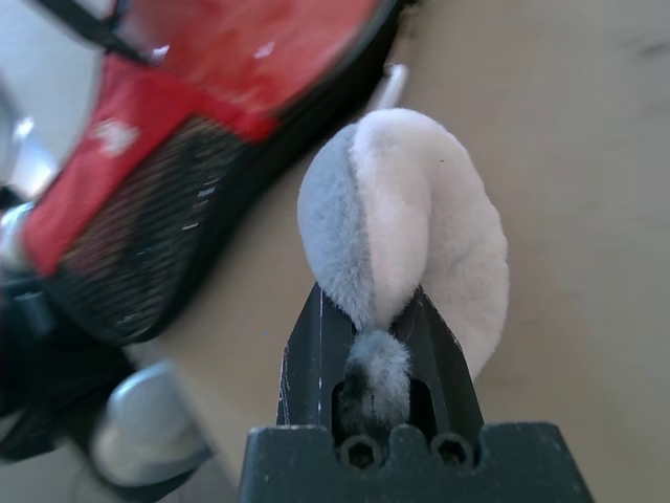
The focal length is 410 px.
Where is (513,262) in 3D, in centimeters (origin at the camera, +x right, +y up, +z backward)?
(7.0, -0.4, -15.5)

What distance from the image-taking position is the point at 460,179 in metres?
0.12

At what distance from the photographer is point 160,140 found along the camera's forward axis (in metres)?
0.19

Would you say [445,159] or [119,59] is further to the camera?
[119,59]

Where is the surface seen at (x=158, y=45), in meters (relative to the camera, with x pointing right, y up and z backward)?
(-0.089, 0.108, -0.214)

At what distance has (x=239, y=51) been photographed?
0.19 m

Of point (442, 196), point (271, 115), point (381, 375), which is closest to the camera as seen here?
point (381, 375)

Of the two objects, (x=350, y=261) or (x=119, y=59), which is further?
(x=119, y=59)

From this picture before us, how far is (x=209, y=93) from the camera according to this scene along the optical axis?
0.612 feet

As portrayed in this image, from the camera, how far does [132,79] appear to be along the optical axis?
20.3 centimetres

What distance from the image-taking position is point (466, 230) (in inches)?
4.65

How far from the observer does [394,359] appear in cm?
8.3

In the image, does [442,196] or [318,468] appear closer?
[318,468]

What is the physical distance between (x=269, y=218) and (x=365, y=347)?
0.376 feet

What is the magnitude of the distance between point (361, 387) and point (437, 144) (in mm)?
72

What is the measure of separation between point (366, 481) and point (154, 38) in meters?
0.24

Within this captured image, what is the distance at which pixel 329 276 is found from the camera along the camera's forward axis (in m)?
0.10

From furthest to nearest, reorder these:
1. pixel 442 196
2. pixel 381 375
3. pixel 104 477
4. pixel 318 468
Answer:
pixel 104 477 → pixel 442 196 → pixel 381 375 → pixel 318 468

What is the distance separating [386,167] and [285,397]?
59mm

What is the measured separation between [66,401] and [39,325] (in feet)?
0.19

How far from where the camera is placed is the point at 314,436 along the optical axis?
0.200ft

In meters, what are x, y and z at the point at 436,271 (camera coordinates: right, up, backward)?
(0.031, -0.006, -0.118)
